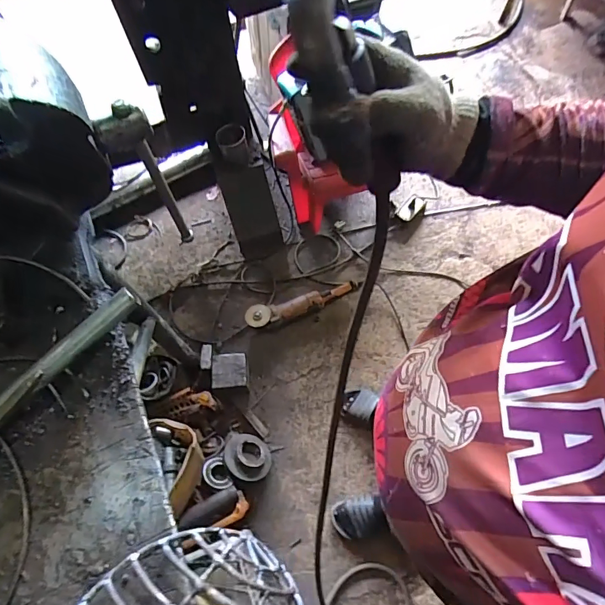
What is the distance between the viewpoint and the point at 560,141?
1.131 ft

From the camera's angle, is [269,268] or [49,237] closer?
[49,237]

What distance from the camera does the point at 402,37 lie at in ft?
3.675

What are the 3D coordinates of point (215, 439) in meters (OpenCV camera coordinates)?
(-0.252, 0.395, 1.228)

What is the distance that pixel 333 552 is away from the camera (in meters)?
1.141

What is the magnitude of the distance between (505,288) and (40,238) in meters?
0.469

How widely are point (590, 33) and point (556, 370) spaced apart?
7.349ft

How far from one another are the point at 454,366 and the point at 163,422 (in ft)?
3.175

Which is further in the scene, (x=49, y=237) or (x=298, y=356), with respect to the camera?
(x=298, y=356)

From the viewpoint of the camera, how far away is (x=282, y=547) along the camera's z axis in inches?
45.09

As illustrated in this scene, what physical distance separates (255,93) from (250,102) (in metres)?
0.094

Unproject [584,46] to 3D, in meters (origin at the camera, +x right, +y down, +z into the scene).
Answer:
(1.194, -1.084, 1.803)

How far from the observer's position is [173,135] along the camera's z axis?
1.354 m

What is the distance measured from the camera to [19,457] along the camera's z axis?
0.419 meters

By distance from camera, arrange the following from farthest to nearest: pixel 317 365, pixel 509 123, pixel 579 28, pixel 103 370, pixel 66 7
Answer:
1. pixel 579 28
2. pixel 317 365
3. pixel 66 7
4. pixel 103 370
5. pixel 509 123

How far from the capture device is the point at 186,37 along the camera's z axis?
3.319 feet

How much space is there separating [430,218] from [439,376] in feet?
4.363

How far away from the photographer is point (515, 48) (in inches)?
71.85

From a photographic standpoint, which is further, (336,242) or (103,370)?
(336,242)

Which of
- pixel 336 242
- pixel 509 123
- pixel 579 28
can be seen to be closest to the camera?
pixel 509 123

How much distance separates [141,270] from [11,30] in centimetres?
72.0

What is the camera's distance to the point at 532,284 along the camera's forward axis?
29.2 cm

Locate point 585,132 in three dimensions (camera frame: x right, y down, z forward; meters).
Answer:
(0.227, -0.137, 0.343)
